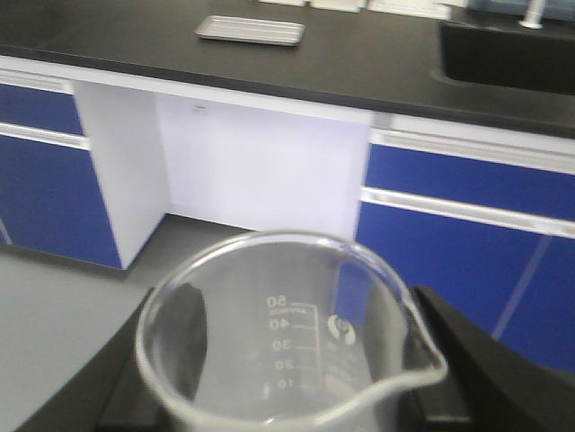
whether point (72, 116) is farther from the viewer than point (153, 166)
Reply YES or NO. NO
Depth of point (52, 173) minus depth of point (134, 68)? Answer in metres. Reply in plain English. Around 0.279 m, I think.
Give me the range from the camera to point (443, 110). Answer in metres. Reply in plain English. 0.804 m or so.
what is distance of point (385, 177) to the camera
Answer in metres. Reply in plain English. Point (385, 177) sits about 0.942 m away.
